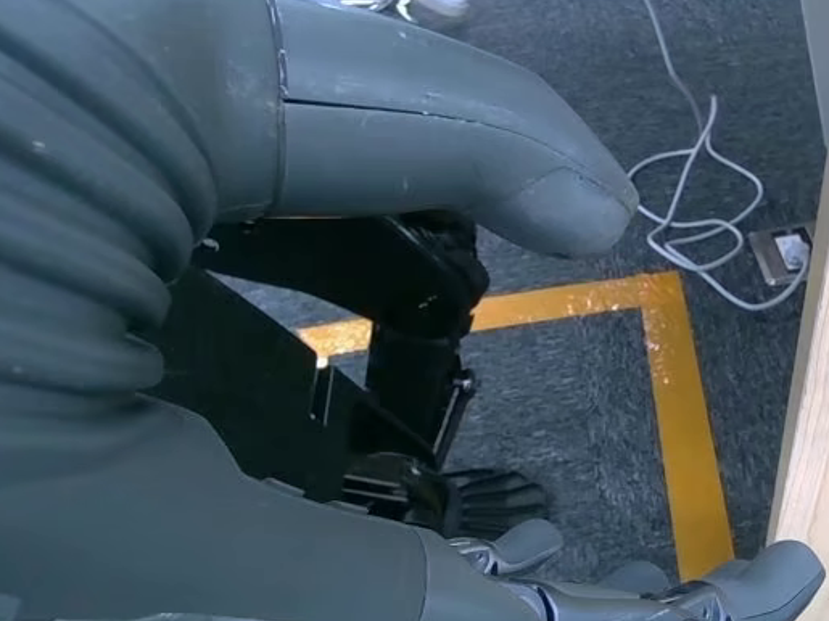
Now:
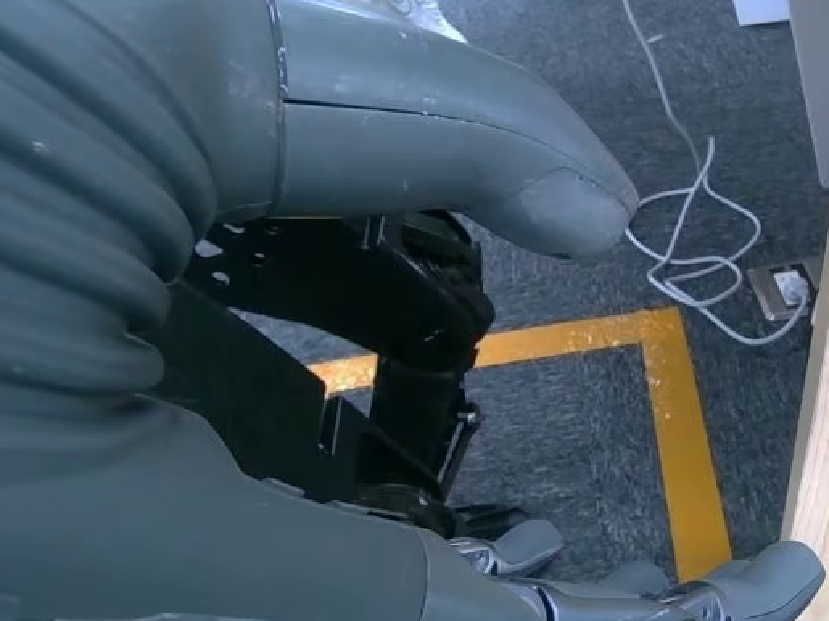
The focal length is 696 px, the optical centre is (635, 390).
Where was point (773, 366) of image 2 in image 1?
[772, 331]
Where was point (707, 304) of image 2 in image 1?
[707, 268]
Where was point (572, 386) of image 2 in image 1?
[570, 351]
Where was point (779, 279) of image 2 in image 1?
[781, 243]
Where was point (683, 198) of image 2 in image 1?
[684, 159]
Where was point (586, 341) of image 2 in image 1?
[585, 305]
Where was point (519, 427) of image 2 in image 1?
[517, 391]
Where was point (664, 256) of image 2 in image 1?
[664, 219]
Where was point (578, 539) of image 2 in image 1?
[576, 503]
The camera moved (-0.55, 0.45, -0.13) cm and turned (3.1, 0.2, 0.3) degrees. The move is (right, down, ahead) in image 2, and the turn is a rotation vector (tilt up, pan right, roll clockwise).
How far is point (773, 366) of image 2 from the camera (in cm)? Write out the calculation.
In image 1: (772, 331)
Lens distortion: small
Without the rotation = (772, 331) rotated by (-3.1, -0.2, -0.3) degrees = (769, 368)
Disparity in x = 769 - 773 = -4 px, too small to triangulate
Depth: about 112.4 cm
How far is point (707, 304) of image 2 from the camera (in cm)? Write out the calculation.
In image 1: (707, 268)
Lens distortion: small
Without the rotation = (707, 268) rotated by (-3.1, -0.2, -0.3) degrees = (703, 306)
Disparity in x = 703 - 707 = -4 px, too small to triangulate
Depth: about 121.6 cm
